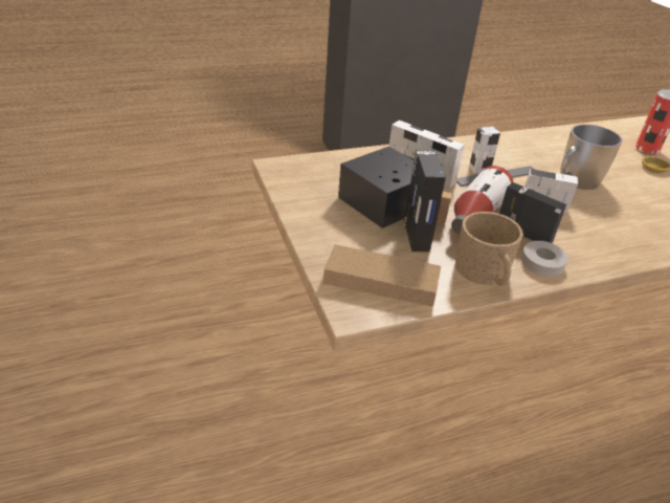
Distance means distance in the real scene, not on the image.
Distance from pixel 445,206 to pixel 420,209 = 0.115 m
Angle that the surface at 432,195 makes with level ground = 90 deg
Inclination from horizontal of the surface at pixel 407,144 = 90 deg
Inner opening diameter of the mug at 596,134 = 0.089 m
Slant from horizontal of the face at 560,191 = 90 deg
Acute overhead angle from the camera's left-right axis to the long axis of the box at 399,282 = 14 deg
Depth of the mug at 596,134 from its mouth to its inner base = 0.096 m
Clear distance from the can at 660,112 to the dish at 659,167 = 0.033 m
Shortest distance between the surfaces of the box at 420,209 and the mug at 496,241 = 0.040 m
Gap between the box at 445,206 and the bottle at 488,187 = 0.007 m
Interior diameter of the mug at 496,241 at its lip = 0.084 m
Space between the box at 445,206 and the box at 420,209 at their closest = 0.024 m
